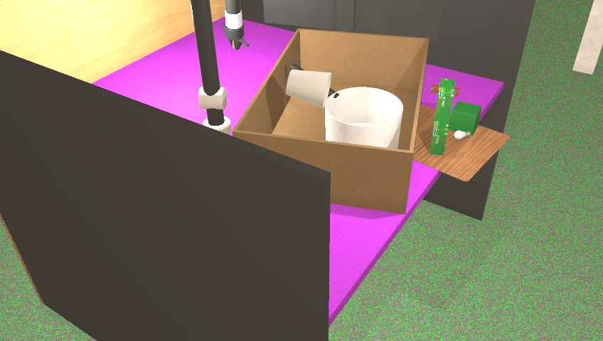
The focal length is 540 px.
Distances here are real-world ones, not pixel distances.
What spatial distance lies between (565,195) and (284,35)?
4.512ft

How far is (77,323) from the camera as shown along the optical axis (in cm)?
178.7

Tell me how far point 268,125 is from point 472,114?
0.547m

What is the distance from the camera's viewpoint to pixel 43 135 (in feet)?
3.864

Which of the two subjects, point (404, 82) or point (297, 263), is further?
point (404, 82)

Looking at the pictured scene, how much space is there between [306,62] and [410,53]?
0.328m

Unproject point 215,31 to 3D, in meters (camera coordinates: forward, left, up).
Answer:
(2.086, 0.333, 0.541)

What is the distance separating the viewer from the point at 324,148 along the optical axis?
116.4cm

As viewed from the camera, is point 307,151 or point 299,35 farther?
point 299,35

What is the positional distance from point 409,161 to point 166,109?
32.22 inches

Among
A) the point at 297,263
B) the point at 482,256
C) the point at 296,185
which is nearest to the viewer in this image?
the point at 296,185

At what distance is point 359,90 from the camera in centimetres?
146.0

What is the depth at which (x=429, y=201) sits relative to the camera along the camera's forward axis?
2286 mm

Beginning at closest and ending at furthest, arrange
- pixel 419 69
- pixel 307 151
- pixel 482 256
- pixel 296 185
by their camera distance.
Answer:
1. pixel 296 185
2. pixel 307 151
3. pixel 419 69
4. pixel 482 256

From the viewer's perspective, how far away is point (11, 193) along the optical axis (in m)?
1.490

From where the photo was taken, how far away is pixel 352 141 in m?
1.334

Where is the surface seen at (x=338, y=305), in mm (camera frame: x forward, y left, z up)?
(1018, -70, -257)

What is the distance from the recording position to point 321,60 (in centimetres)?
169.7

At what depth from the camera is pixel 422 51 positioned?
5.244 feet

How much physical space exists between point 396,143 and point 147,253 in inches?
26.44

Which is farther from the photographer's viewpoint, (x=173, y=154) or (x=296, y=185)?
(x=173, y=154)

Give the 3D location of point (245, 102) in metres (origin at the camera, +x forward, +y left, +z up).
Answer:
(1.640, 0.171, 0.208)

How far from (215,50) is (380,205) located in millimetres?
569
